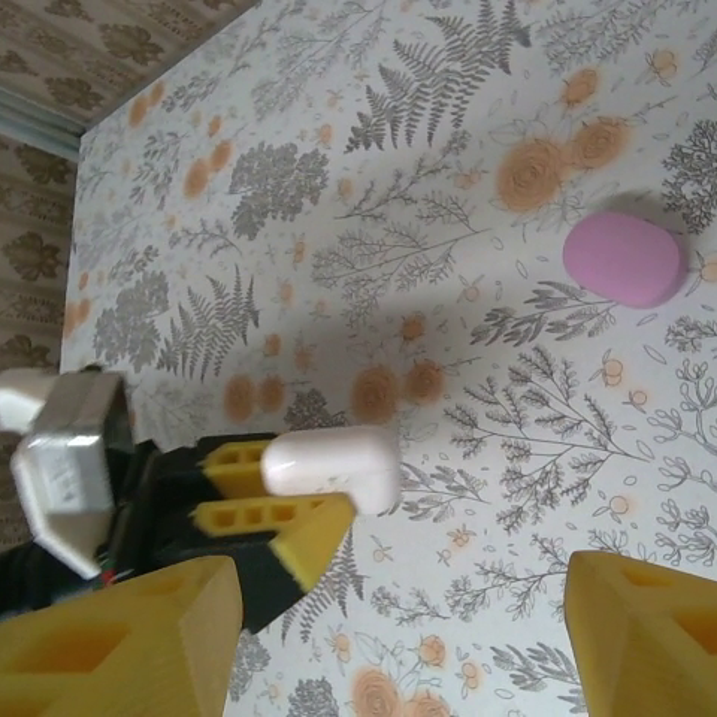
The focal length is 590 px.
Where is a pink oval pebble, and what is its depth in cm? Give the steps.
Pixel: (622, 257)
Edge pixels: (570, 234), (681, 284)
Apparent size = √((681 - 570)² + (284 - 234)²) = 122 px
True size ≈ 6.0 cm
Depth = focal length · true size / apparent size = 590 · 6.0 / 122 = 29.0 cm
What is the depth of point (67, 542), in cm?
21.8
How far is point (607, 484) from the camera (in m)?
0.297
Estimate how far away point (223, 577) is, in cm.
8.7
